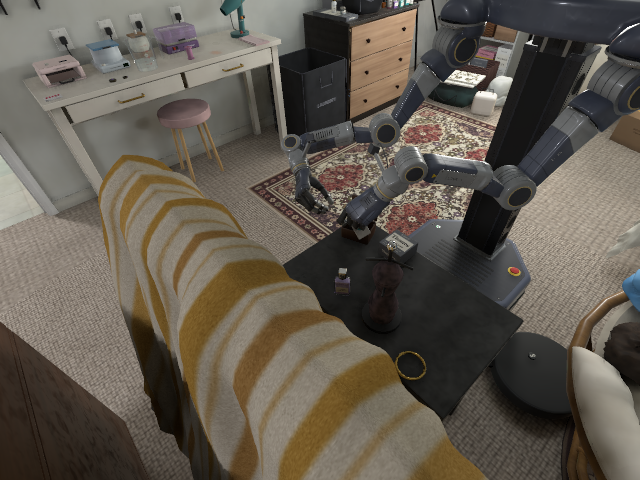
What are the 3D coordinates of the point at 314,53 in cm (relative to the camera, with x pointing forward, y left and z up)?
(266.9, 4.2, 143.6)

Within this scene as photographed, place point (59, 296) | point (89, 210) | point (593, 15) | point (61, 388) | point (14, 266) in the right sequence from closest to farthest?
point (593, 15)
point (61, 388)
point (59, 296)
point (14, 266)
point (89, 210)

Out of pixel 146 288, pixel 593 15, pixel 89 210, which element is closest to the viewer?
pixel 146 288

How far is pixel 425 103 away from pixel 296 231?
6.476 ft

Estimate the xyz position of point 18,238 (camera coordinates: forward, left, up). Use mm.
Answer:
(2052, 1785, 9)

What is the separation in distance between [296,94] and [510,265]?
1.76m

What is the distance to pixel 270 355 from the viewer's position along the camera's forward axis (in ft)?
1.25

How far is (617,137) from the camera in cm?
252.5

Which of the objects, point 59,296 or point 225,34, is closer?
point 59,296

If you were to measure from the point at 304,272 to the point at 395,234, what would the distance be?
0.951ft

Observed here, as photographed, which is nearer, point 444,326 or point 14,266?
point 444,326

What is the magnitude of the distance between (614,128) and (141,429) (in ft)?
11.88

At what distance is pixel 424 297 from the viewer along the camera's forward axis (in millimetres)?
912

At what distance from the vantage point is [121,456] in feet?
3.08

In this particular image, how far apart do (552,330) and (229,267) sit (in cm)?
156.8

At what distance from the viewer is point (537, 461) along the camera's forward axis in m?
1.15

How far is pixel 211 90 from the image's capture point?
2482mm

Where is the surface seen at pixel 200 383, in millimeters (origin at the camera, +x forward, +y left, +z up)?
(449, 155, -186)

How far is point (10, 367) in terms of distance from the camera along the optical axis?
0.66 metres

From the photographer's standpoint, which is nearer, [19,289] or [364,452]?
[364,452]

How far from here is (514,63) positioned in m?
3.33

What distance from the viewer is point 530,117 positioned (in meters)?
1.07

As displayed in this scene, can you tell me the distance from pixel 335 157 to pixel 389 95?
3.125 feet
